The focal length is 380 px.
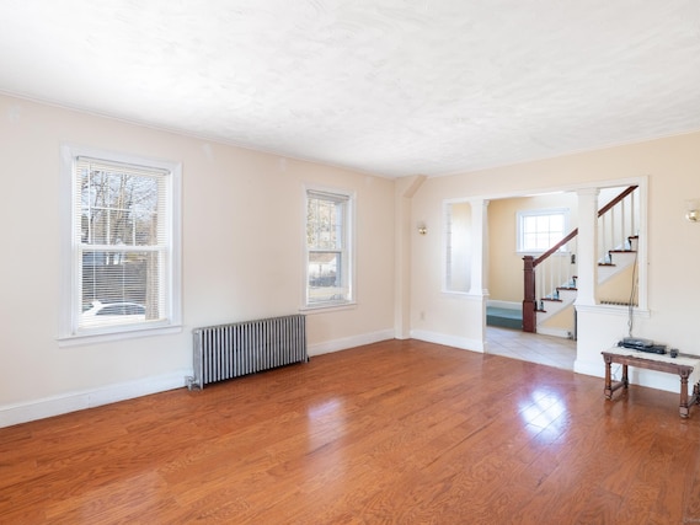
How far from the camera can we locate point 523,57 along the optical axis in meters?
2.34

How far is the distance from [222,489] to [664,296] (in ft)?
14.2

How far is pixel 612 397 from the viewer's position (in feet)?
11.7

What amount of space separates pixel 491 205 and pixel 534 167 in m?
3.66

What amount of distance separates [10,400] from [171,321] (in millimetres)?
1292

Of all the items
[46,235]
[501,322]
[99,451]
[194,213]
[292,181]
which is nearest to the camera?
[99,451]

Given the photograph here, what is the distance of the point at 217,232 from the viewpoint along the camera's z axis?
4118mm

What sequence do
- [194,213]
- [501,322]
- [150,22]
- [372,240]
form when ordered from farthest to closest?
[501,322]
[372,240]
[194,213]
[150,22]

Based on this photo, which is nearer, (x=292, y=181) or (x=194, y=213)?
(x=194, y=213)

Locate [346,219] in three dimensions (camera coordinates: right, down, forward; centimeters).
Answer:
(-5, -62, 552)

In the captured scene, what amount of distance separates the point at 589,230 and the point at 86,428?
5.21 m

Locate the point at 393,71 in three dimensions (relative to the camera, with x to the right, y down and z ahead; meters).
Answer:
(0.29, -1.27, 2.54)

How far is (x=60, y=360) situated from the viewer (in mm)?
3224

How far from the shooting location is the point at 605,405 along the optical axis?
3413 mm

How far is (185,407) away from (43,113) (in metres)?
2.70

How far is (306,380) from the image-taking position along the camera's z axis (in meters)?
4.10

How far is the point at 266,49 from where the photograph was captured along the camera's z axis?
89.7 inches

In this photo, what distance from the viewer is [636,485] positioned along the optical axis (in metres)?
2.23

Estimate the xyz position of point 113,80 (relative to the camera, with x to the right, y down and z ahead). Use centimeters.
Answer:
(-166, -128, 270)

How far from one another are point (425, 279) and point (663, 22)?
4324 millimetres

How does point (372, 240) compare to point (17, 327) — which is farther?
point (372, 240)

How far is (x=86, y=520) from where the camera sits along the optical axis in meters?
1.95

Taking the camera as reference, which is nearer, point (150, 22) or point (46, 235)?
point (150, 22)
